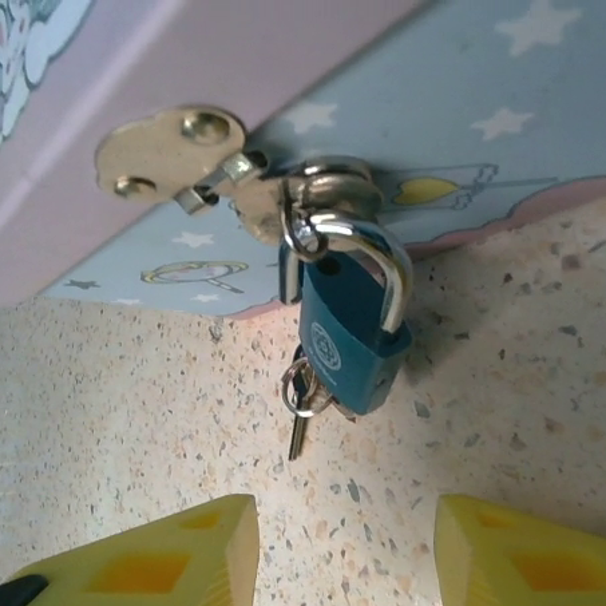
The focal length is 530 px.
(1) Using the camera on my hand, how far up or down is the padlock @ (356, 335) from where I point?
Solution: 3.3 cm up
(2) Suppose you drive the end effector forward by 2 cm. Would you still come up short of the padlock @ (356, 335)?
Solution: No
